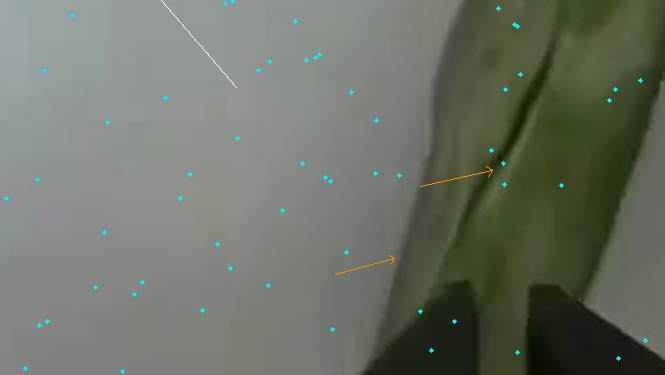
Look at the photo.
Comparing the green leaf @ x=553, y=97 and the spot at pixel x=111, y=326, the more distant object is the spot at pixel x=111, y=326.
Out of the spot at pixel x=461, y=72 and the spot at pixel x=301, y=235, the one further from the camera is the spot at pixel x=301, y=235.
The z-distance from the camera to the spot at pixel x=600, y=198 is 13 cm.
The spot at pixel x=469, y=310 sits 9 cm from the camera.
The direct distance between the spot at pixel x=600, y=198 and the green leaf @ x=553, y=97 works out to 2 cm.
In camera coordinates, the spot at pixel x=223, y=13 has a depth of 15 cm.
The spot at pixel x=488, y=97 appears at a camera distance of 13 cm.
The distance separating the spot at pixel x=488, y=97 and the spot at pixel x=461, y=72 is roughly 1 cm.
